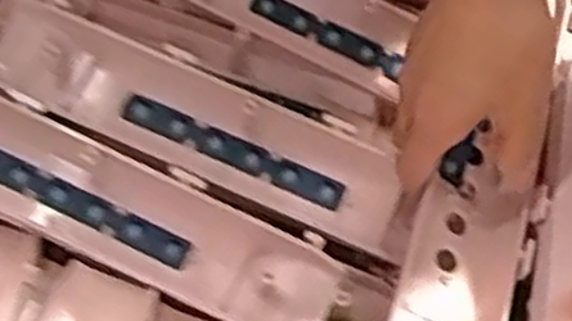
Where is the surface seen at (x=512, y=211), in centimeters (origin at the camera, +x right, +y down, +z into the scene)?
(11.8, 2.6, 48.9)

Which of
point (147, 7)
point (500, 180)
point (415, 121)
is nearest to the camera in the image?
point (415, 121)

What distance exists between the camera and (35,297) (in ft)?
1.573

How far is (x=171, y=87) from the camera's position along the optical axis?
51.5cm

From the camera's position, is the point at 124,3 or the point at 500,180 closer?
the point at 500,180

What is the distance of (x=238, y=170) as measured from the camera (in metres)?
0.498

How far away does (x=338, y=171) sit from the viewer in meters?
0.507

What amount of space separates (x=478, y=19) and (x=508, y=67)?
29 millimetres

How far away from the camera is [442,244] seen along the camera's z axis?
472 mm

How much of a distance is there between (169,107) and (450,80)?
0.169 m

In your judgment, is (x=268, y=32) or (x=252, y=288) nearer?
(x=252, y=288)

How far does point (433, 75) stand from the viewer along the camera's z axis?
0.420m

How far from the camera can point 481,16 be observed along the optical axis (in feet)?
1.273

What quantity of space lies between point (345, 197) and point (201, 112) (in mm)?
92

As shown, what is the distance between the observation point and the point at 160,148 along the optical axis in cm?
50.4

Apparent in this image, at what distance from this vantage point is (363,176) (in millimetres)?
508

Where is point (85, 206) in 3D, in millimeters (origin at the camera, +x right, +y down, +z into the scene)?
(-102, 23, 483)

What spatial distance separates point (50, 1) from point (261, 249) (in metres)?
0.173

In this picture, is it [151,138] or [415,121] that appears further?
[151,138]

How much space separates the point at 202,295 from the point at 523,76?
190mm

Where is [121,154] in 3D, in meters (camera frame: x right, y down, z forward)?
(-0.082, -0.003, 0.472)

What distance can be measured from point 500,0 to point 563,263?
0.464ft

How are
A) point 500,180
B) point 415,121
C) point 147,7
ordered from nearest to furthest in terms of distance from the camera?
point 415,121 → point 500,180 → point 147,7
